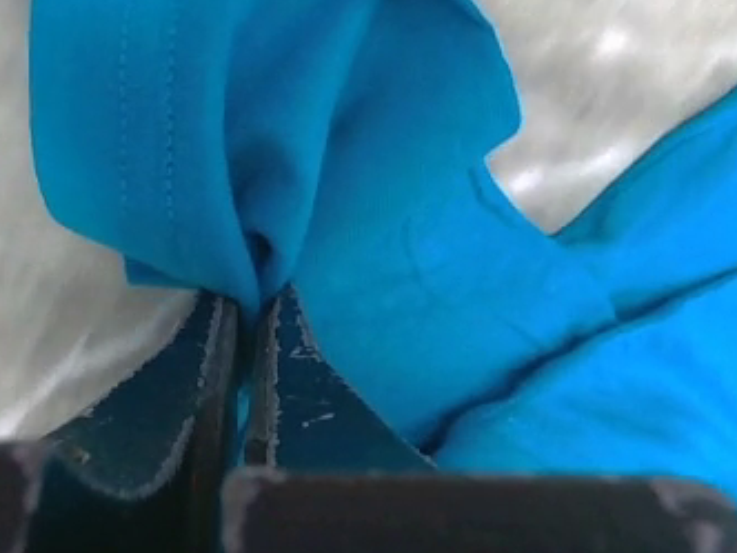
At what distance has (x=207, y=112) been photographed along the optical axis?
139 mm

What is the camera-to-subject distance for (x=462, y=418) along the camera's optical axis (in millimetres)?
204

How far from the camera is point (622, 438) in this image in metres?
0.222

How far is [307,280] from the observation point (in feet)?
0.573

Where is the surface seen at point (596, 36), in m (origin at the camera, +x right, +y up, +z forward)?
(0.047, 0.050, 0.182)

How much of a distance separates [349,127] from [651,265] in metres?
0.089

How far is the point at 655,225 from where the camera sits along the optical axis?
8.12 inches

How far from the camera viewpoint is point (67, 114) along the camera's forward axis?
13.7cm

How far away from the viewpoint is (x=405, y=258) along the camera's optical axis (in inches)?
7.21

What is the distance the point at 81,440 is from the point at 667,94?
159 mm

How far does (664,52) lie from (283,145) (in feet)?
0.306

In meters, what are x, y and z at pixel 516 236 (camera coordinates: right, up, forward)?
(0.032, 0.009, 0.191)

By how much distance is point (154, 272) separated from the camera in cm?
15.4

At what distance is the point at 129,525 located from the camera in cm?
4.4

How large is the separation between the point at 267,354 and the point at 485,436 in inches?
4.19

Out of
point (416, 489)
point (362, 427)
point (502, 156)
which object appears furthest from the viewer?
point (502, 156)

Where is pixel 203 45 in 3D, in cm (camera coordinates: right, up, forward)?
(-2.7, 3.7, 13.6)

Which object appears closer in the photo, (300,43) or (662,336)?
(300,43)

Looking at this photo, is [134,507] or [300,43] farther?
[300,43]

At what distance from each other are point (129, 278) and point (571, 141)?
0.099 metres

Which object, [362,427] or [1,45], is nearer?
[362,427]

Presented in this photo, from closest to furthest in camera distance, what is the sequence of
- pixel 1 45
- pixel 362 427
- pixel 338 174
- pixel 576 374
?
pixel 362 427 < pixel 1 45 < pixel 338 174 < pixel 576 374

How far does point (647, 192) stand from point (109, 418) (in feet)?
0.494
